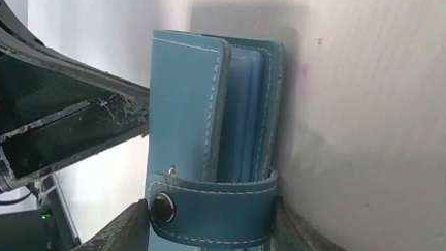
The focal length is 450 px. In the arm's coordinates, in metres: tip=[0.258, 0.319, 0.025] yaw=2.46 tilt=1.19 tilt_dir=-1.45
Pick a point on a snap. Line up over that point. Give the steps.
Snap: pixel (161, 209)
Going straight down, the gripper lands at: (210, 211)
Offset right in the picture ≈ 0.002 m
Offset up in the picture ≈ 0.004 m
Picture right, in the arm's axes = (cos(yaw), sin(yaw)) = (cos(2.46), sin(2.46)) = (-0.777, 0.630)
Picture up, in the arm's axes = (-sin(yaw), cos(yaw)) = (-0.630, -0.777)
Move = offset right * picture right + offset up * picture up = 0.002 * (-0.777, 0.630) + 0.004 * (-0.630, -0.777) = (-0.004, -0.002) m
Goal = tip + move = (0.258, 0.319) + (-0.004, -0.002) = (0.254, 0.317) m
Distance to move = sqrt((-0.004)^2 + (-0.002)^2) = 0.004 m
Already lined up (within 0.02 m)? 0.004 < 0.02, so yes
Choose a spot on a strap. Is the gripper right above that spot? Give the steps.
Strap: pixel (214, 208)
Going straight down, the gripper lands at: (210, 211)
Offset right in the picture ≈ 0.012 m
Offset up in the picture ≈ 0.006 m
Picture right, in the arm's axes = (cos(yaw), sin(yaw)) = (cos(2.46), sin(2.46)) = (-0.777, 0.630)
Picture up, in the arm's axes = (-sin(yaw), cos(yaw)) = (-0.630, -0.777)
Move = offset right * picture right + offset up * picture up = 0.012 * (-0.777, 0.630) + 0.006 * (-0.630, -0.777) = (-0.013, 0.003) m
Goal = tip + move = (0.258, 0.319) + (-0.013, 0.003) = (0.245, 0.322) m
Distance to move = sqrt((-0.013)^2 + 0.003^2) = 0.013 m
Lined up (within 0.02 m)? 0.013 < 0.02, so yes
